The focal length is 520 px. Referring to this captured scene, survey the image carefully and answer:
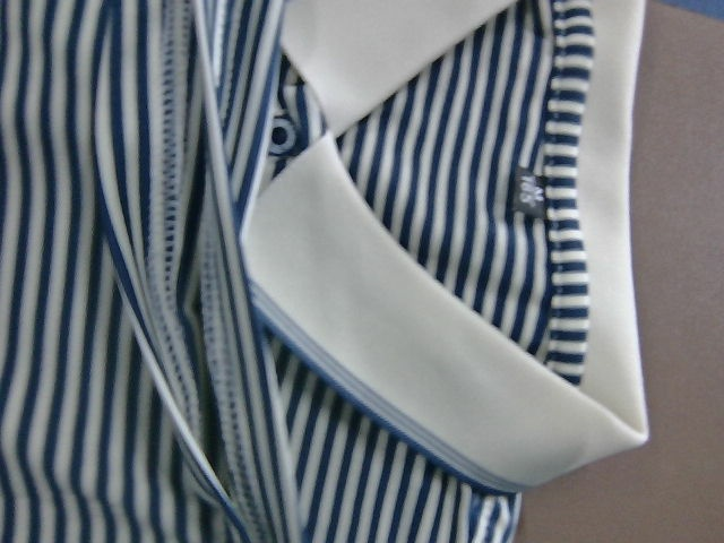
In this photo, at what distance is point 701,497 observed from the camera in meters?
0.174

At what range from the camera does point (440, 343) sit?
0.147 meters

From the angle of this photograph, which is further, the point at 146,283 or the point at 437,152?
the point at 437,152

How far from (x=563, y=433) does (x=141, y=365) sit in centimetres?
11.7

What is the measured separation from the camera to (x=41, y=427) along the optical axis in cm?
13.2

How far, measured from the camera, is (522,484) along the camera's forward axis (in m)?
0.151

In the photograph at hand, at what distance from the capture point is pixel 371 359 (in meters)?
0.145

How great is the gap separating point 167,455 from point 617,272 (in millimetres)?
140

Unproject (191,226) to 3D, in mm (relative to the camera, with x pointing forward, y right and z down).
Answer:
(137, -45, -11)

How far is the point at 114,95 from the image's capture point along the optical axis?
13.4cm

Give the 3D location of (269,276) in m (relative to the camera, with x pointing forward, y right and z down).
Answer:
(0.141, -0.025, 0.002)

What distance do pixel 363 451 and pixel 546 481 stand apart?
0.054m

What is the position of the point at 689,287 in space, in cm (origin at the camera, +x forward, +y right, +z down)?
(17.7, 11.0, 0.6)

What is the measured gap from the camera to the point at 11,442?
0.130 metres

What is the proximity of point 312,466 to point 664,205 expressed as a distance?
14.2 cm

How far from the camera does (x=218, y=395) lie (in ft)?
0.449

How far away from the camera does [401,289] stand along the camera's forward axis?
0.147 metres

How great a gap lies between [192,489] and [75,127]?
0.099 meters

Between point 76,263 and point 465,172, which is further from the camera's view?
point 465,172

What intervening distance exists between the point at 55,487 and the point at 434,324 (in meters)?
0.107

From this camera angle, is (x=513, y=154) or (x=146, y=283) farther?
(x=513, y=154)
